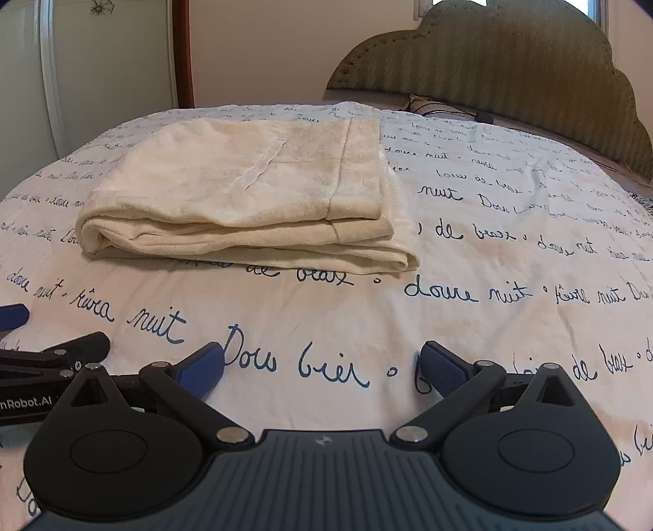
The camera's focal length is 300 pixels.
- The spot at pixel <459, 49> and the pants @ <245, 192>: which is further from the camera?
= spot at pixel <459, 49>
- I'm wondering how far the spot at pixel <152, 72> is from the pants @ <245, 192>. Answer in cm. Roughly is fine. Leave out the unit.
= 143
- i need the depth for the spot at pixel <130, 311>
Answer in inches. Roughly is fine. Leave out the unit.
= 7
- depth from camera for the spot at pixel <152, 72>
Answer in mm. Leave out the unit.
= 1025
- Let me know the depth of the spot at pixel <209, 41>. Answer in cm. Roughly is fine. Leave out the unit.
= 113
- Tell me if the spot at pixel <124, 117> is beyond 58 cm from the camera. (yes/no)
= Yes
